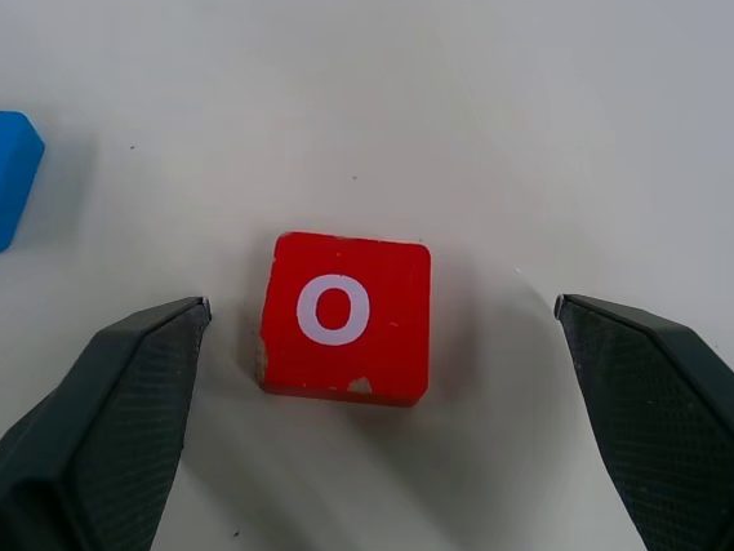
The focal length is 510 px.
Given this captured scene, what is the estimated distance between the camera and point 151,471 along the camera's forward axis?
0.073 m

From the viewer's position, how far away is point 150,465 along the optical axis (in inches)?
2.85

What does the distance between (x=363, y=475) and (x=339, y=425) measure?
1.0 centimetres

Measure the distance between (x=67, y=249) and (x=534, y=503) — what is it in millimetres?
110

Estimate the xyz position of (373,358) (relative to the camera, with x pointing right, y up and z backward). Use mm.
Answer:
(1, -15, -94)

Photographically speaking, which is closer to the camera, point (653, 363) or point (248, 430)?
point (653, 363)

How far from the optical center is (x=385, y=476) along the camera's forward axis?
0.098m

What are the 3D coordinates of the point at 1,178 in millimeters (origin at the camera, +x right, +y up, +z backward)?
(-75, 20, -102)

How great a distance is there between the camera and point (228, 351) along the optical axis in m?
0.105

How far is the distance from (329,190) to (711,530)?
0.094 meters

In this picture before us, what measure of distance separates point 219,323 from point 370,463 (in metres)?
0.042

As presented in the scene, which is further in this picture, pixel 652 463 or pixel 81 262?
pixel 81 262

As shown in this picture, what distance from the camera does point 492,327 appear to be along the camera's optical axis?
0.111 metres

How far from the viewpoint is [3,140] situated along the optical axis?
0.105m

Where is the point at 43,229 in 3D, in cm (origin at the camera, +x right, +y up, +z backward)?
(-7.1, 1.0, -11.1)

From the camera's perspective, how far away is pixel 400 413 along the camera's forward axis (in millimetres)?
103

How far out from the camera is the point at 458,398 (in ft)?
0.345

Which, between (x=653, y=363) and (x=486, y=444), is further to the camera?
(x=486, y=444)

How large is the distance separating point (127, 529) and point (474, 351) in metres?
0.072

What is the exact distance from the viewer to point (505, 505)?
3.81 inches
